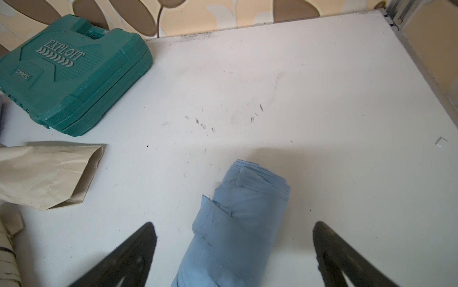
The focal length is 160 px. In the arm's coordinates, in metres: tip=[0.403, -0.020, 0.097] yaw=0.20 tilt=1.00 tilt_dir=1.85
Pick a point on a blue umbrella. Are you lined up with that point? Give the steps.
Blue umbrella: at (242, 211)
Going straight down, the gripper lands at: (240, 234)
Offset right in the picture ≈ 0.002 m
Offset up in the picture ≈ 0.017 m
Picture right, in the arm's axes = (cos(yaw), sin(yaw)) = (cos(0.20), sin(0.20)) = (0.980, 0.199)
Picture up, in the arm's axes = (-sin(yaw), cos(yaw)) = (-0.199, 0.980)
Move = offset right · picture right + offset up · picture up = 0.002 · (0.980, 0.199) + 0.017 · (-0.199, 0.980) = (-0.001, 0.017) m
Target = tip + move = (0.403, -0.020) + (-0.001, 0.017) = (0.402, -0.003) m
Distance to move = √((-0.001)² + 0.017²) = 0.017 m
Lined up (within 0.02 m)? 0.017 < 0.02, so yes
